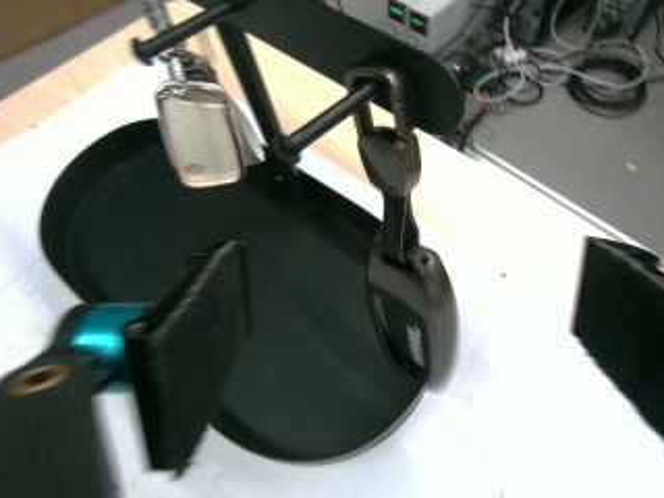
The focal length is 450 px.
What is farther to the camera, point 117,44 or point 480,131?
point 480,131

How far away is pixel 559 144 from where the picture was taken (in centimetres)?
113.2

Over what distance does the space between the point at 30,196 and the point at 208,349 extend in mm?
363

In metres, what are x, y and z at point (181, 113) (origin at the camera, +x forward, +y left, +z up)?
(0.244, 0.079, 0.072)

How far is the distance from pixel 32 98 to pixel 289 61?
0.816ft

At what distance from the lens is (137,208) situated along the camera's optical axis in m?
0.346

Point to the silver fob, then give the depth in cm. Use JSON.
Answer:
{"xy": [202, 133], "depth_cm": 25.6}

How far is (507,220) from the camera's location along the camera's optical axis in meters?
0.330

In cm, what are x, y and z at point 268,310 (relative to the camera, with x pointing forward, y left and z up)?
(29.3, 4.0, -3.9)

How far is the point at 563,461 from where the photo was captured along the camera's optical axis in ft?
0.758

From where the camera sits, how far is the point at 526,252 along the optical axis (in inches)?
12.38

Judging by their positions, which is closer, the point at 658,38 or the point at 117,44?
the point at 117,44

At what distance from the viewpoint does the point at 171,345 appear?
70mm

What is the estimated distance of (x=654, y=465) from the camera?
0.736ft

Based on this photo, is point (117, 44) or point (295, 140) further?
point (117, 44)

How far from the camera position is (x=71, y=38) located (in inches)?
62.07

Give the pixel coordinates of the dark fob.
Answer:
[413, 312]

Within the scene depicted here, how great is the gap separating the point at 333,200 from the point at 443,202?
91 millimetres

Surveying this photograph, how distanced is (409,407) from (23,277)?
0.281 metres
